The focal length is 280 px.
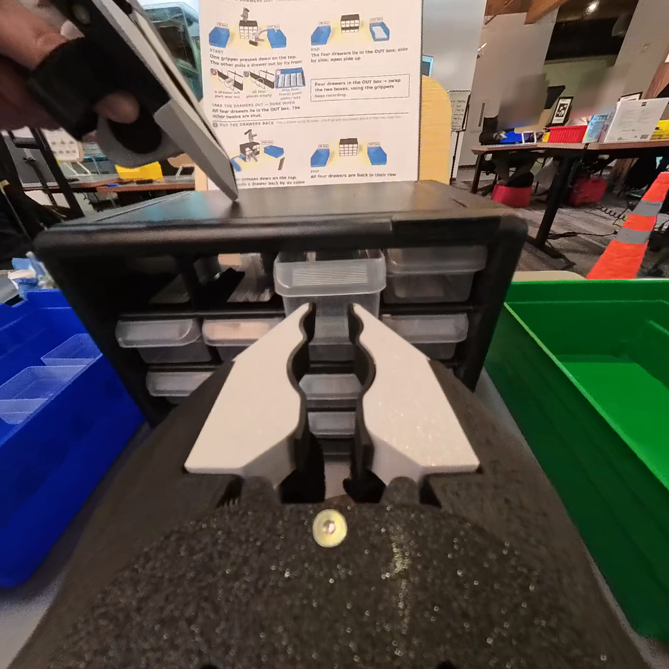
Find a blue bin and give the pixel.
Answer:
(72, 452)

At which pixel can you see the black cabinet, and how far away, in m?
[275,224], 0.146 m

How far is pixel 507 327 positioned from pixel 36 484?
41.4 centimetres

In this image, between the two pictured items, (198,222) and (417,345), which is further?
(417,345)

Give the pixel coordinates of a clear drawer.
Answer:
(328, 275)

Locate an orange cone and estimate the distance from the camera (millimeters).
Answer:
[630,231], 1316 millimeters

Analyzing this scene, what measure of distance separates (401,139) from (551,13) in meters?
7.89

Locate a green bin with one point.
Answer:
(586, 289)

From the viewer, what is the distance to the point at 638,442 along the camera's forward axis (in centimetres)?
26.4

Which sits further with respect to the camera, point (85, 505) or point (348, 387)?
point (85, 505)

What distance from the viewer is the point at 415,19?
35.1 cm

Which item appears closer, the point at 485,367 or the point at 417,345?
the point at 417,345

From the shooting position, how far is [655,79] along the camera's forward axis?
3.50 m

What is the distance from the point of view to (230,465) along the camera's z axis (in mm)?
64

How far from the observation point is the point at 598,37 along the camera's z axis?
15.595ft

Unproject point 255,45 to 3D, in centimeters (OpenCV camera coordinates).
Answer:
(-10.3, -37.8, 36.7)

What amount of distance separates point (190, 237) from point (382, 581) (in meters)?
0.16

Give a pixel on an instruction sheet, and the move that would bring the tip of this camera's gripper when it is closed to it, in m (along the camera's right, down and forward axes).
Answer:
[311,90], offset (-0.029, -0.303, 0.214)

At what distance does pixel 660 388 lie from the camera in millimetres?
315

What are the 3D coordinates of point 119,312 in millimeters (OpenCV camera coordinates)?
(-146, -15, 191)

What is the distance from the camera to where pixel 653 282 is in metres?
0.32

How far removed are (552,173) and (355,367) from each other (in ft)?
17.32

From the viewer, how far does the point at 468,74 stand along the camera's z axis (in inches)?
193.91
